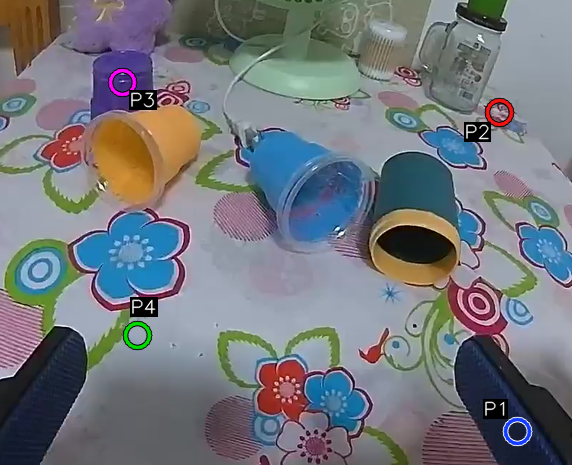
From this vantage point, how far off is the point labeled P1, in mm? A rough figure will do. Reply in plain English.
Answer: Close to 79 mm.
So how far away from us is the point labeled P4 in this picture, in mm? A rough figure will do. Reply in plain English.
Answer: Depth: 258 mm.
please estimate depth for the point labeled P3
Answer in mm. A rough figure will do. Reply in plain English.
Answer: Roughly 337 mm from the viewpoint.
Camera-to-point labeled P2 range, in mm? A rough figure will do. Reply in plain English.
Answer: Close to 604 mm.
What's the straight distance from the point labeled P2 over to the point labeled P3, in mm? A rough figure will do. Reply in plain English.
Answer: Close to 536 mm.
